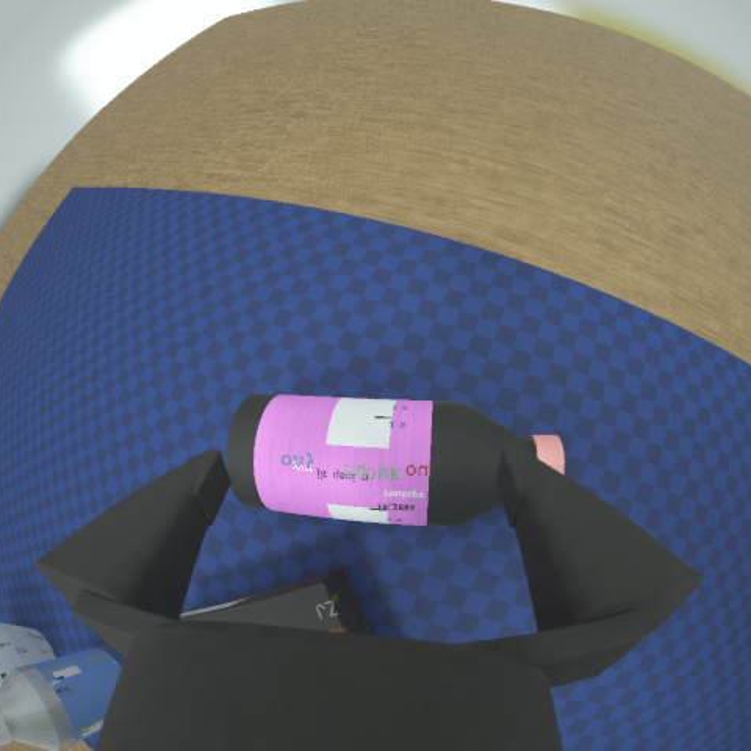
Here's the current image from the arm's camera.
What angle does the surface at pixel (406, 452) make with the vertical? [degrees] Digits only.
88
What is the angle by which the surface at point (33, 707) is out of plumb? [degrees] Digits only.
32
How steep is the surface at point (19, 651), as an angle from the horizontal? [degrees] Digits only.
80
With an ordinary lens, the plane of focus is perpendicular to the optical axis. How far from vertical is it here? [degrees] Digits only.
69
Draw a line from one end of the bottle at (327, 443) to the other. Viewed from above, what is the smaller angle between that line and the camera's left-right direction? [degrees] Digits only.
5
